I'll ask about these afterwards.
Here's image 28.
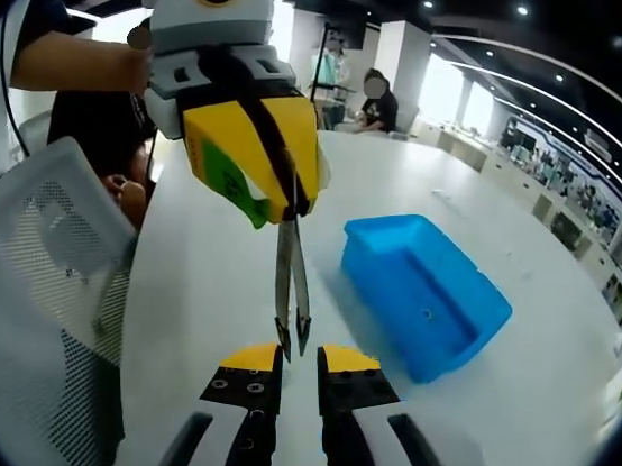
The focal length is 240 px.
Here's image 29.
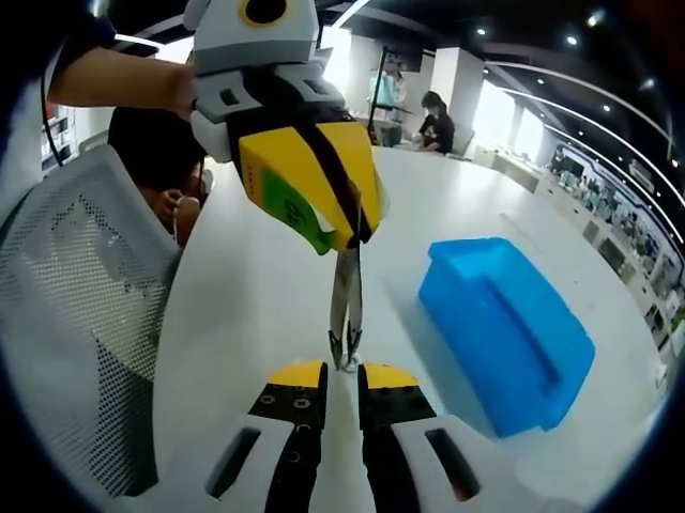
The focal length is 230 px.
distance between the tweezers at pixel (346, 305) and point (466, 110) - 4.551 m
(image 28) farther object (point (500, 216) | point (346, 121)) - point (346, 121)
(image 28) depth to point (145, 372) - 0.124 m
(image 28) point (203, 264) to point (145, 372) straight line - 0.127 m
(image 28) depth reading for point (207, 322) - 0.176 m
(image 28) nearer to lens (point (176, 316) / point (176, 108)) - point (176, 108)
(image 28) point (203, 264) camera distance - 0.227 m
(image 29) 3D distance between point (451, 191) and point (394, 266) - 0.331 m
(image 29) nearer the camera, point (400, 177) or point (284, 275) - point (284, 275)
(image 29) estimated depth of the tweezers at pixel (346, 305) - 0.095 m
